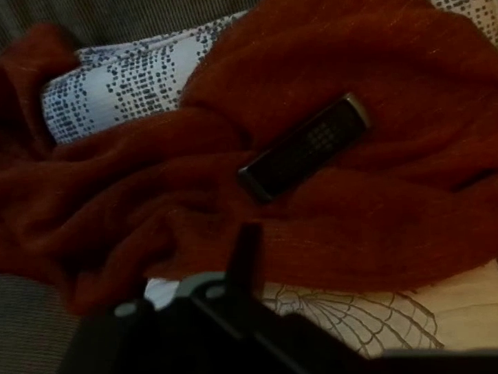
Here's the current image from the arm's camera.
**In a per-half count of items, which half's total, left or right, does the towel at (115, 209) not add to?**
right

**If the robot grabbed at the view's centre and missed the towel at (115, 209), on which side of the towel at (115, 209) did that attempt land, left or right?**
right

**The white patterned fabric at (124, 85) gets reached by a sideways scan starting at the image centre if the scan goes which way, left or right?**
left

**To slip past the white patterned fabric at (124, 85) without contact, should the gripper travel along the left or right part of the frame?**
right

